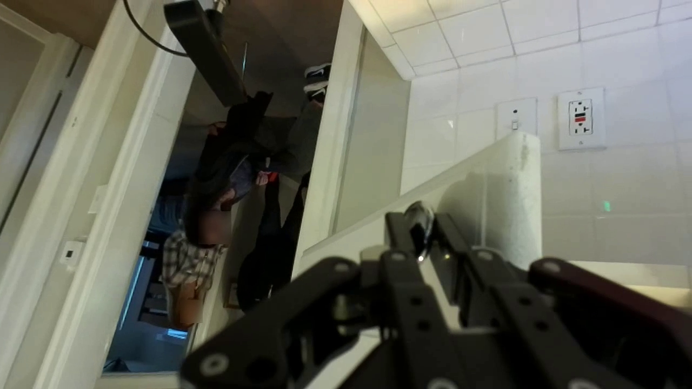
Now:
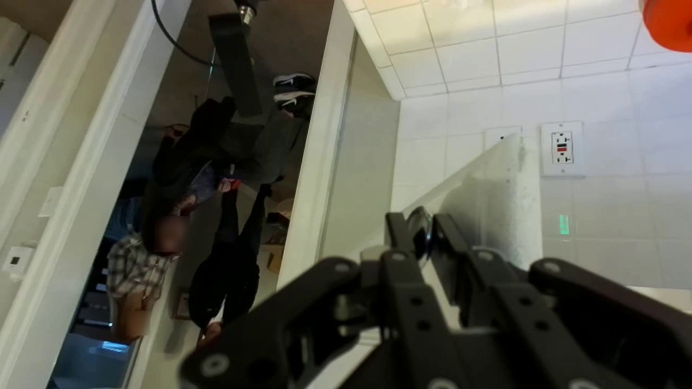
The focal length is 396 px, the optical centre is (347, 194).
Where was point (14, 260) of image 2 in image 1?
[68, 254]
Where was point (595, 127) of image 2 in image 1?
[619, 93]
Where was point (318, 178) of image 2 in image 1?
[330, 165]
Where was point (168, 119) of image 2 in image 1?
[209, 117]
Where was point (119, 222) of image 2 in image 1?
[174, 218]
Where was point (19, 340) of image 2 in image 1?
[74, 326]
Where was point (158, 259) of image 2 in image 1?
[207, 251]
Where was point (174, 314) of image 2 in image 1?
[226, 303]
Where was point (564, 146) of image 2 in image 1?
[583, 115]
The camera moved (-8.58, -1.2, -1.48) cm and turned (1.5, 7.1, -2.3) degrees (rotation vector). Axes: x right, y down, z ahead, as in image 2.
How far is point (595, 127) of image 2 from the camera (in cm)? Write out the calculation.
Same point in image 1: (619, 93)
Lens distortion: small
Corrected for the turn = (619, 93) rotated by (-1.5, -7.1, 2.3) degrees = (554, 120)
Parallax in x = 554 - 595 = -41 px
Pixels from centre = 554 - 347 = 207 px
Depth = (focal length * move right - pixels from centre * move ahead) / parallax = (396 * (-8.58) - 207 * (-1.48)) / (-41) = (-3397.68 - (-306.36)) / (-41) = -3091.32 / (-41) = 75.4 cm
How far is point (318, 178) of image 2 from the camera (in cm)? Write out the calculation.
Same point in image 1: (330, 165)
Lens distortion: small
Corrected for the turn = (330, 165) rotated by (-1.5, -7.1, 2.3) degrees = (281, 173)
Parallax in x = 281 - 318 = -37 px
Pixels from centre = 281 - 347 = -66 px
Depth = (focal length * move right - pixels from centre * move ahead) / parallax = (396 * (-8.58) - (-66) * (-1.48)) / (-37) = (-3397.68 - 97.68) / (-37) = -3495.36 / (-37) = 94.5 cm
